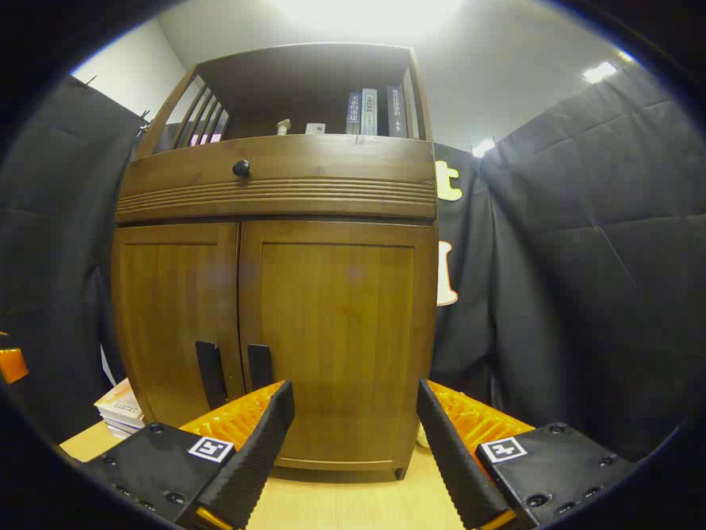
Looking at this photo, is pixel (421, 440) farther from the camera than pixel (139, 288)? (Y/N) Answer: Y.
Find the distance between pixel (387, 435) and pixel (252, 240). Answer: ~40.5 centimetres.
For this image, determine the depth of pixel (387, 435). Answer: ~33.2 centimetres.
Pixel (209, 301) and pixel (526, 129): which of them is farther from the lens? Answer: Pixel (526, 129).
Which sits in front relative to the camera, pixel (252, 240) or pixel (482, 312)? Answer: Pixel (252, 240).
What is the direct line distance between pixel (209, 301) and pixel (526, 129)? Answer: ~132.4 centimetres.
